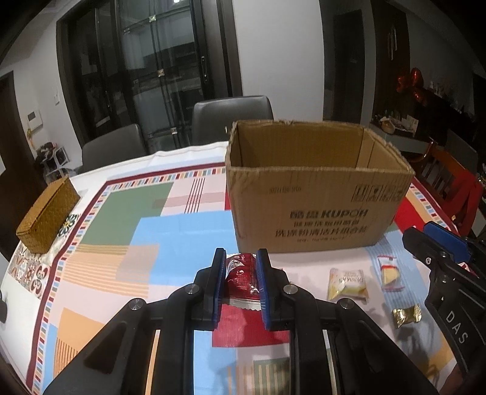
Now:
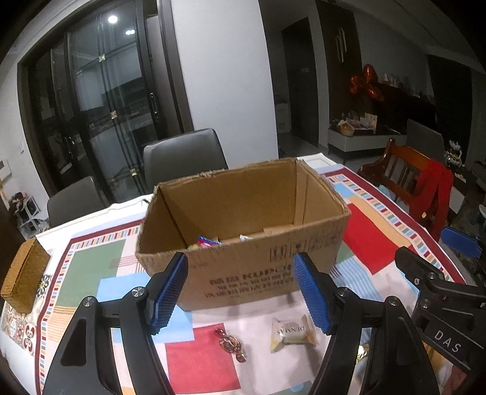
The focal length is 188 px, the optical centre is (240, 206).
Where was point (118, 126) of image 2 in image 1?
[164, 86]
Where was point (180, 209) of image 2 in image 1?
[252, 150]
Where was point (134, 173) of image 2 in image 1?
[174, 132]
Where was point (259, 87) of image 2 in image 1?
[312, 68]
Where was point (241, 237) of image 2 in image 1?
hidden
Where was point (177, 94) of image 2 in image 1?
[230, 61]
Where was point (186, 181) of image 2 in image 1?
[266, 124]
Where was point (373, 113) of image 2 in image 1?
[415, 116]
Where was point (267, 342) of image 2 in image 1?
[325, 292]
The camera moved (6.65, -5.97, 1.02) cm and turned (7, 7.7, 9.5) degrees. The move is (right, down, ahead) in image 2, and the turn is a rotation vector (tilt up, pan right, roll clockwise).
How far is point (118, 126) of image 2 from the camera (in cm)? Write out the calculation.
Same point in image 1: (164, 86)
Lens distortion: too large to triangulate
Depth by eye ≈ 110.8 cm
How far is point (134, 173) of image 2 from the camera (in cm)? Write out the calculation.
Same point in image 1: (174, 132)
Lens distortion: too large to triangulate
Depth by eye ≈ 135.9 cm
